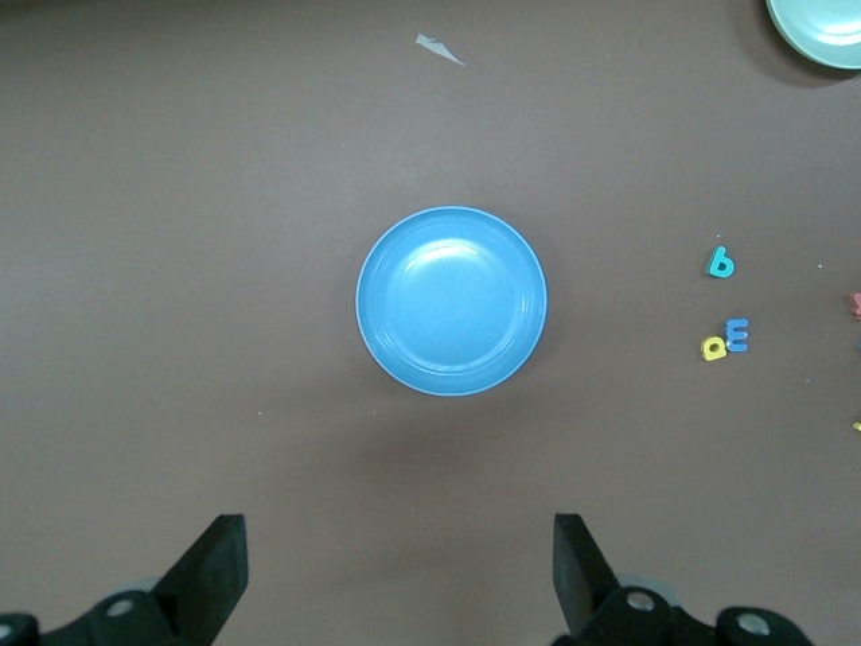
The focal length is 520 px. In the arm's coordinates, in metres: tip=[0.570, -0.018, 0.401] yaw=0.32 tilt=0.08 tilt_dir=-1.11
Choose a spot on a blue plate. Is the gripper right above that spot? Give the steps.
Blue plate: at (452, 290)
Where the gripper would land: (420, 324)
Offset right in the picture ≈ 0.035 m
Offset up in the picture ≈ 0.036 m
Picture right, in the arm's axes = (cos(yaw), sin(yaw)) = (cos(0.32), sin(0.32)) = (0.949, 0.315)
Picture up, in the arm's axes = (-sin(yaw), cos(yaw)) = (-0.315, 0.949)
Move = offset right × picture right + offset up × picture up = 0.035 × (0.949, 0.315) + 0.036 × (-0.315, 0.949) = (0.022, 0.045) m
Goal = tip + move = (0.570, -0.018) + (0.022, 0.045) = (0.592, 0.027) m
Length of the move = √(0.022² + 0.045²) = 0.050 m
Lined up (within 0.02 m)? 0.050 ≥ 0.02, so no
